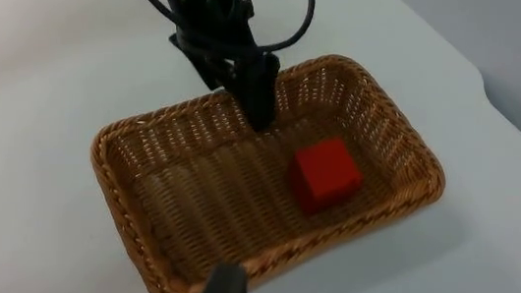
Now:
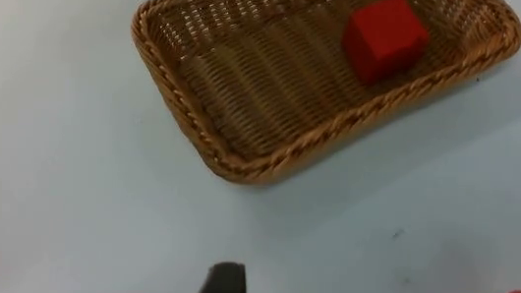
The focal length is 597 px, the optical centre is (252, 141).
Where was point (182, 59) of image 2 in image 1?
[137, 177]
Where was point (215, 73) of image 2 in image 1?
[167, 193]
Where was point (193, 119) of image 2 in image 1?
[140, 245]
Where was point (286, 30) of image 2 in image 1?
[236, 156]
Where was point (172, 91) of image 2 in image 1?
[123, 216]
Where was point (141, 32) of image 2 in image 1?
[99, 156]
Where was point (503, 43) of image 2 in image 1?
[427, 190]
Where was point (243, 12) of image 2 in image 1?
[197, 137]
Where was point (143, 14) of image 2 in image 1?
[103, 138]
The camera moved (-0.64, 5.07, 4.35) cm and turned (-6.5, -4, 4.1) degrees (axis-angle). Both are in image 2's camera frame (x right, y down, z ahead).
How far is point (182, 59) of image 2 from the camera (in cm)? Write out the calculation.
Match in image 1: (137, 177)
Lens distortion: small
With the camera's turn undone = (137, 177) rotated by (6.5, 4, -4.1) degrees = (180, 116)
Disparity in y = 116 - 59 = 57 px
Pixels from centre = 116 - 141 = -25 px
Depth = (focal length * move down - pixels from centre * move ahead) / disparity = (597 * 5.07 - (-25) * 4.35) / 57 = (3026.79 - (-108.75)) / 57 = 3135.54 / 57 = 55.0 cm
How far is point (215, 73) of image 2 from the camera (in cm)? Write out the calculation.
Match in image 1: (167, 193)
Lens distortion: small
With the camera's turn undone = (167, 193) rotated by (6.5, 4, -4.1) degrees = (211, 129)
Disparity in y = 129 - 73 = 56 px
Pixels from centre = 129 - 141 = -12 px
Depth = (focal length * move down - pixels from centre * move ahead) / disparity = (597 * 5.07 - (-12) * 4.35) / 56 = (3026.79 - (-52.2)) / 56 = 3078.99 / 56 = 55.0 cm
